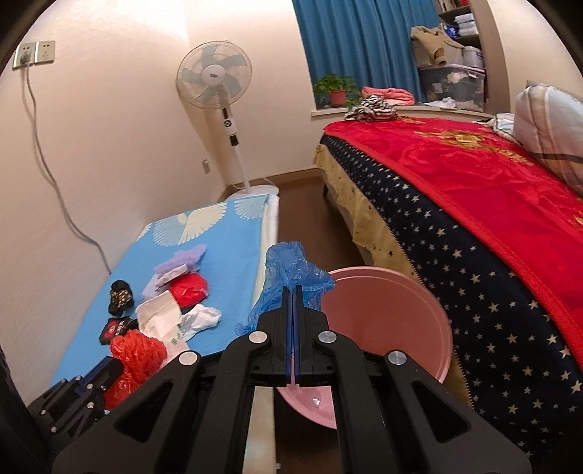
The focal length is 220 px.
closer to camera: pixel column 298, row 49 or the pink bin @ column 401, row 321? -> The pink bin @ column 401, row 321 sits closer.
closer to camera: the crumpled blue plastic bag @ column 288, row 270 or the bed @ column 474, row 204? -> The crumpled blue plastic bag sits closer.
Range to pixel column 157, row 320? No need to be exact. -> 30 cm or so.
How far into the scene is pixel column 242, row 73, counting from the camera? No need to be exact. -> The camera is 100 cm from pixel column 242, row 73.
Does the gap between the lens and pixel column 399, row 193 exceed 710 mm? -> no
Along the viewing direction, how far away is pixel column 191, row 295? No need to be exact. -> Around 34 cm.
